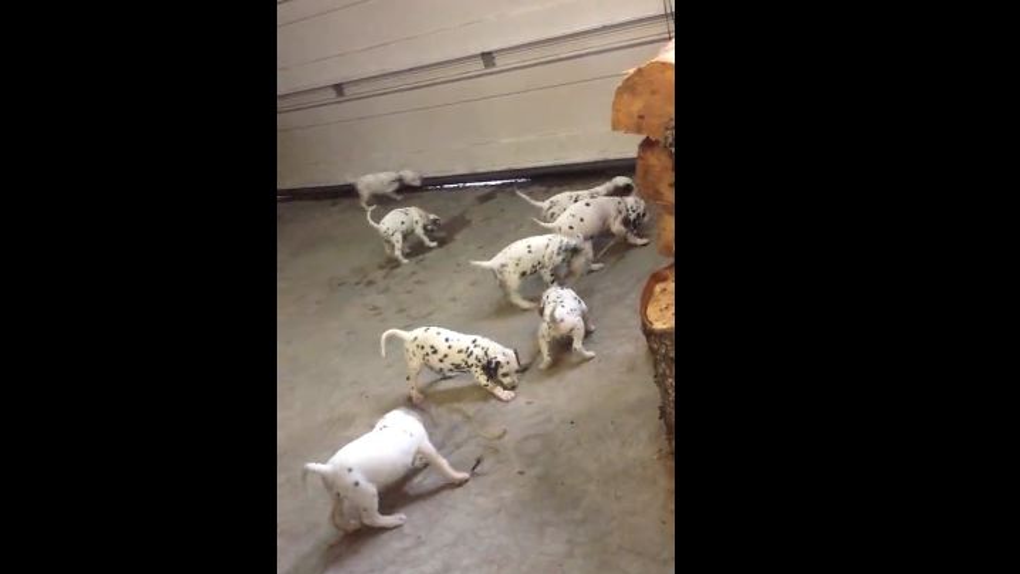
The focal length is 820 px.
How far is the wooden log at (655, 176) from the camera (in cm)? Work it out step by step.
Endpoints: (654, 139), (654, 205)
Real size ~ 18.5 cm
Size in the image = 205 - 139 = 66 px
Distance from the camera = focal length * real size / size in the image = 820 * 18.5 / 66 = 229.8 cm
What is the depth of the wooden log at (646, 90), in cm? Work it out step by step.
Endpoints: (667, 42), (664, 138)
Real size ~ 25.9 cm
Size in the image = sqrt((667 - 664)**2 + (138 - 42)**2) = 96 px
Distance from the camera = focal length * real size / size in the image = 820 * 25.9 / 96 = 221.2 cm
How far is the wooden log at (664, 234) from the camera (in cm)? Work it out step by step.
Endpoints: (664, 205), (664, 257)
Real size ~ 14.6 cm
Size in the image = 257 - 205 = 52 px
Distance from the camera = focal length * real size / size in the image = 820 * 14.6 / 52 = 230.2 cm
